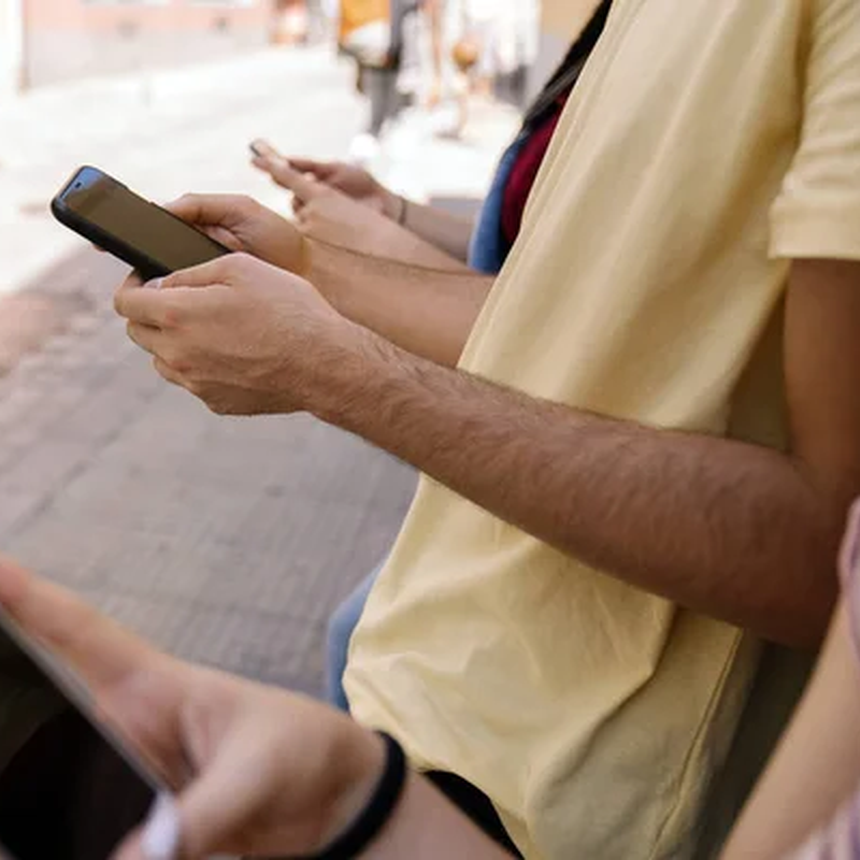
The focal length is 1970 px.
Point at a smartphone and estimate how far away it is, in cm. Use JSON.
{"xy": [132, 226], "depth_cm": 108.0}
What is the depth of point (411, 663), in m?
0.973
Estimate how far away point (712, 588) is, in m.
0.848
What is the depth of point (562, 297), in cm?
91.7
